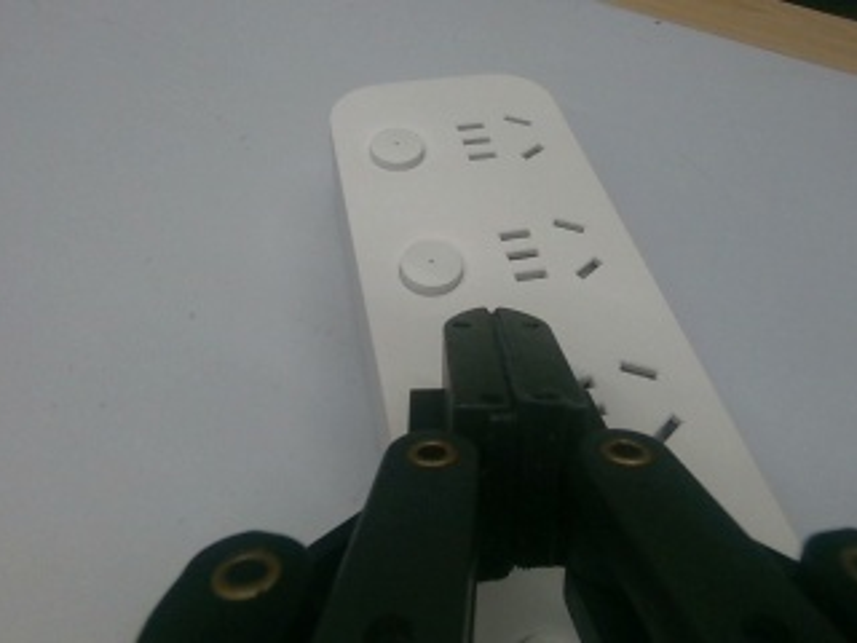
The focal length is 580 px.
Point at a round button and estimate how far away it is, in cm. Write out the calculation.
Position in the image: (429, 261)
Opposite edges: (400, 269), (461, 269)
Size in the image = 461 - 400 = 61 px
Physical size ≈ 1.4 cm
Depth = focal length · physical size / size in the image = 580 · 1.4 / 61 = 13.3 cm
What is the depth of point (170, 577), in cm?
12.2
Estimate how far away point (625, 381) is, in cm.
11.7
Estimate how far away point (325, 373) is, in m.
0.15
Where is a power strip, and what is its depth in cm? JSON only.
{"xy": [480, 215], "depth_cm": 14.3}
